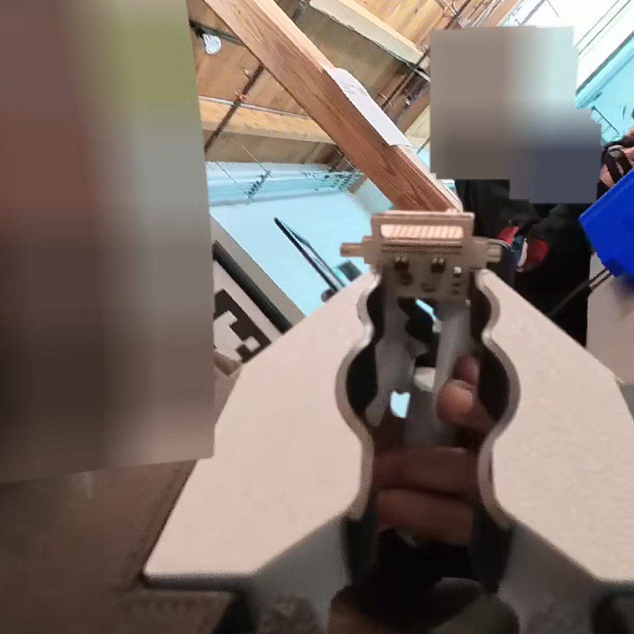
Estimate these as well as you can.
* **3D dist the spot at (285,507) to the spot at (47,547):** 24 cm.
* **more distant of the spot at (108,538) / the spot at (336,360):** The spot at (336,360).
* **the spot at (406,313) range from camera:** 22 cm.
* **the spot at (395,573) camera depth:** 24 cm.
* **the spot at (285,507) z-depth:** 7 cm.
